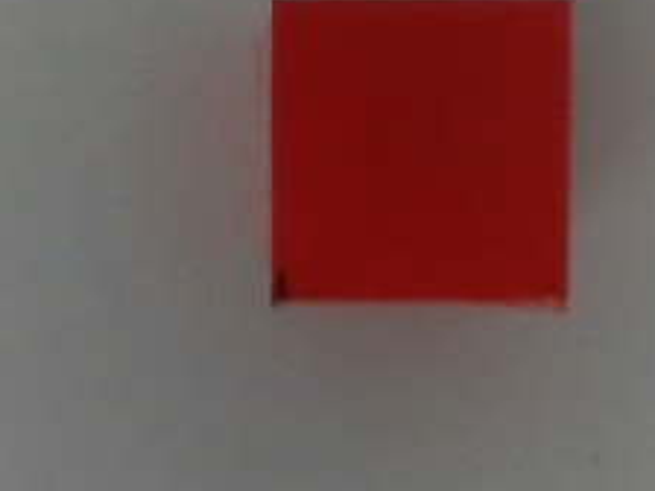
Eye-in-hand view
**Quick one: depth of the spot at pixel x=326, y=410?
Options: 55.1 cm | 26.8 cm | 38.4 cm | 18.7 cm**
26.8 cm

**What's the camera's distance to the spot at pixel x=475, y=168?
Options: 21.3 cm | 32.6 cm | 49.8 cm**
21.3 cm

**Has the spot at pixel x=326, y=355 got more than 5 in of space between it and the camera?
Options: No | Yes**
Yes

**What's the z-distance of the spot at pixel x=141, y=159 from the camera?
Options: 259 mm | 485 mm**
259 mm

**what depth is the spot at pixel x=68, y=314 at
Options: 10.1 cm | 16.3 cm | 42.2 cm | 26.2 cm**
26.2 cm

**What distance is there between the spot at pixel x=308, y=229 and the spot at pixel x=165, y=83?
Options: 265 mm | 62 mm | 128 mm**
62 mm

